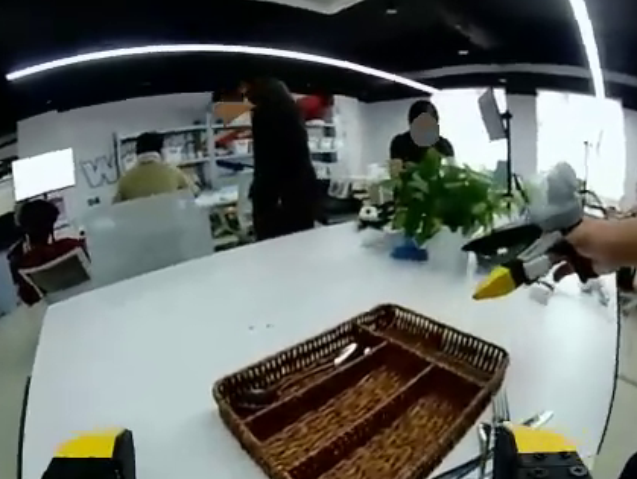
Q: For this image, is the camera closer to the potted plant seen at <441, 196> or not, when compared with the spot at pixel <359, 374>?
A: No
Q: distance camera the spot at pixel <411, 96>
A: 227.1 inches
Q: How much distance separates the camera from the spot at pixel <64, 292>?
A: 57.0 inches
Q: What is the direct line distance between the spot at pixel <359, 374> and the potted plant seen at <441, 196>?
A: 21.8 inches
